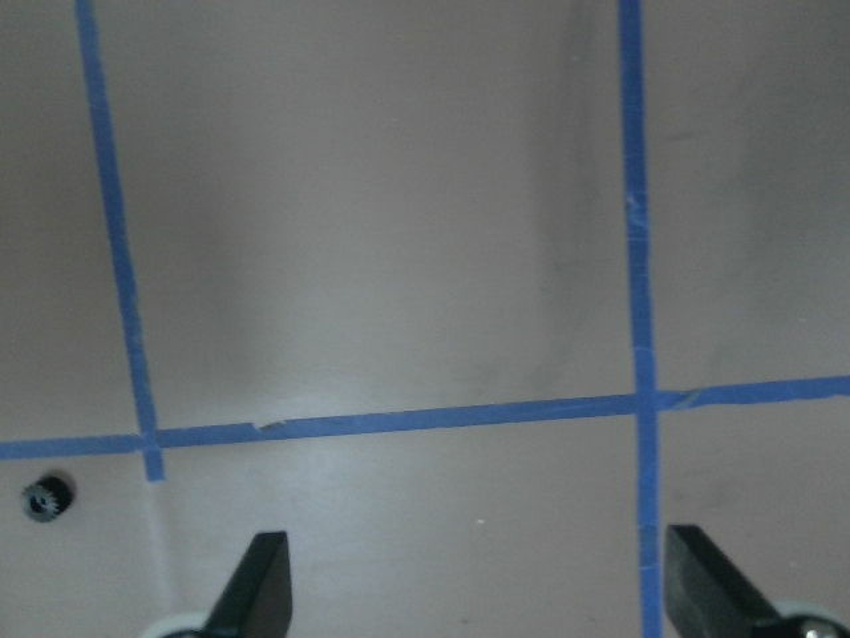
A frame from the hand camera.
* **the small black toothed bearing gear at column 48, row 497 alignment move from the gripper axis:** 0.208m left, then 0.052m down
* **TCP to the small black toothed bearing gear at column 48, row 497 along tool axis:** 0.152m
